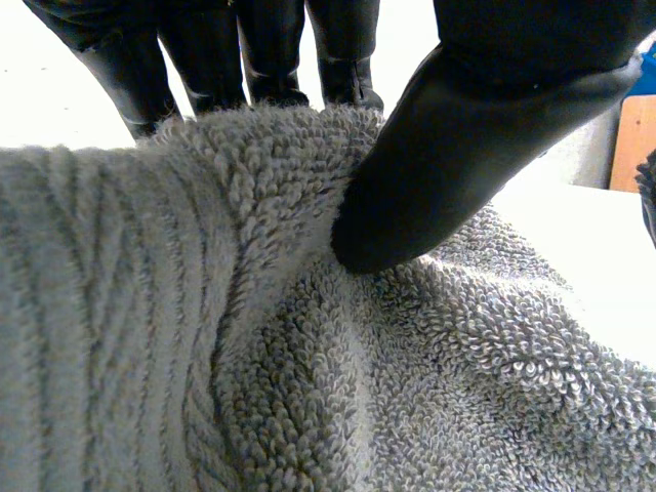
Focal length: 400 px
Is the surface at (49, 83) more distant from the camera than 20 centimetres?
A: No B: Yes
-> B: Yes
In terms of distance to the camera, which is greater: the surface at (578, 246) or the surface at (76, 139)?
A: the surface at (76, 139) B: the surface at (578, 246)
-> A: the surface at (76, 139)
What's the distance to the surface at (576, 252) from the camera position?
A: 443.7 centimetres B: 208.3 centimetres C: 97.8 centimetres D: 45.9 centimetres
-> D: 45.9 centimetres
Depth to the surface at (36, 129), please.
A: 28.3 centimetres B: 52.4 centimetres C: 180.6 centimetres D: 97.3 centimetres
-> B: 52.4 centimetres
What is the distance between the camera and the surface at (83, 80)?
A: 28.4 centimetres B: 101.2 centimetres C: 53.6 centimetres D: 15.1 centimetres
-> C: 53.6 centimetres
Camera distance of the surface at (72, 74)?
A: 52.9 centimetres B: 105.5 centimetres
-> A: 52.9 centimetres
